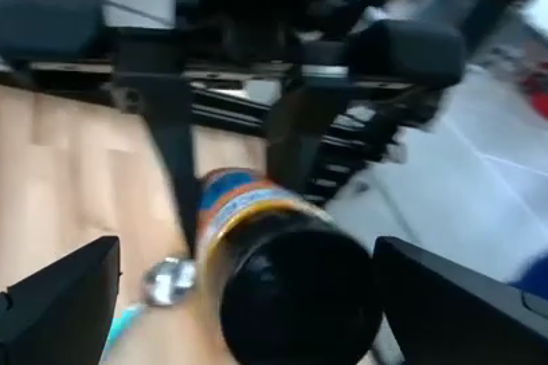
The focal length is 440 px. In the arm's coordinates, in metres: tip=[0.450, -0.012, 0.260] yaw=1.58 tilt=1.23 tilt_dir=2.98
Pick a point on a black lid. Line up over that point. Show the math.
Black lid: at (294, 301)
Going straight down, the gripper lands at: (250, 253)
Offset right in the picture ≈ 0.011 m
Offset up in the picture ≈ -0.011 m
Picture right, in the arm's axes = (cos(yaw), sin(yaw)) = (cos(1.58), sin(1.58)) = (-0.009, 1.000)
Picture up, in the arm's axes = (-sin(yaw), cos(yaw)) = (-1.000, -0.009)
Move = offset right × picture right + offset up × picture up = 0.011 × (-0.009, 1.000) + (-0.011) × (-1.000, -0.009) = (0.011, 0.011) m
Target = tip + move = (0.450, -0.012) + (0.011, 0.011) = (0.461, -0.001) m
Distance to move = √(0.011² + 0.011²) = 0.016 m
Lined up before moving (within 0.02 m)? 0.016 < 0.02, so yes
